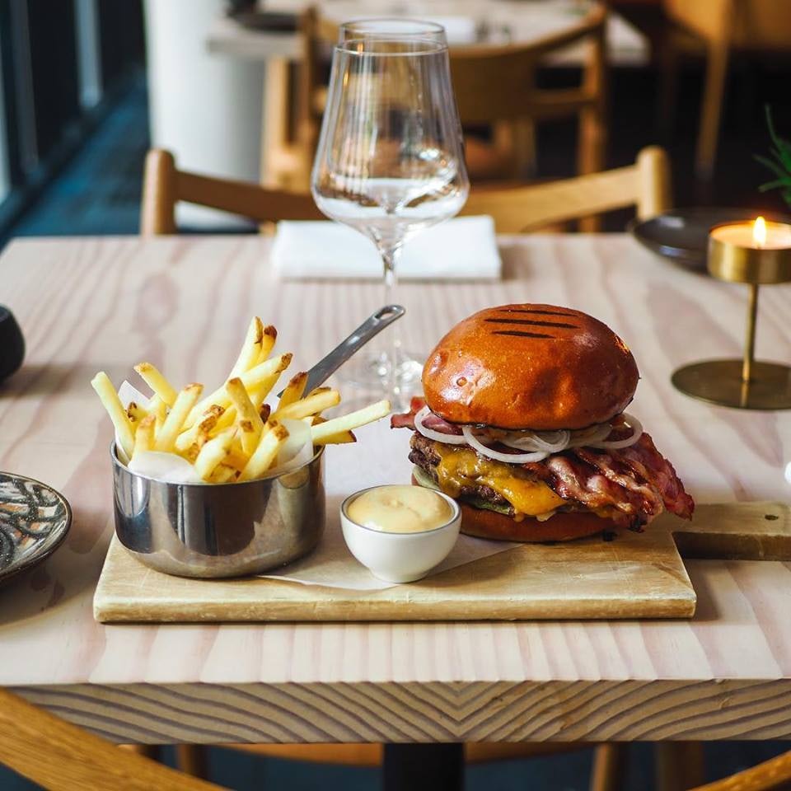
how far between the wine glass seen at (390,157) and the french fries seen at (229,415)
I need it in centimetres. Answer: ~29.9 centimetres
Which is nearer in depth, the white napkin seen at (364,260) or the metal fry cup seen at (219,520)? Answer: the metal fry cup
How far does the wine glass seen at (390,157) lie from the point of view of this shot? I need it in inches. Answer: ~42.2 inches
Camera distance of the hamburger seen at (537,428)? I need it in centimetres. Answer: ~84.3 centimetres
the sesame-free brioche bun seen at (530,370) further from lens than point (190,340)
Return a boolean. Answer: false
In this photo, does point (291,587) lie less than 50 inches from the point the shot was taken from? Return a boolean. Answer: true
